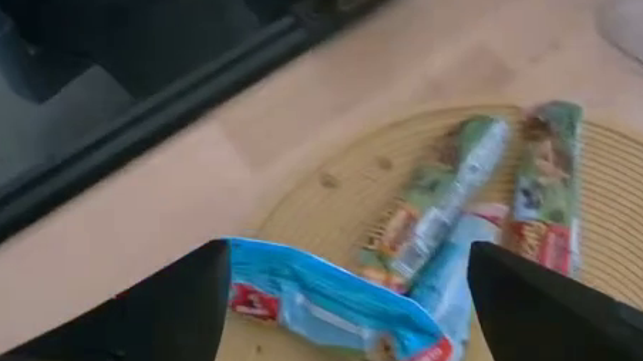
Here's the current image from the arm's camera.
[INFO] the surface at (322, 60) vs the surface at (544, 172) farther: The surface at (322, 60).
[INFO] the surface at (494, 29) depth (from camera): 32 centimeters.
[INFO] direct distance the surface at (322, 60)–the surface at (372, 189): 9 centimeters.
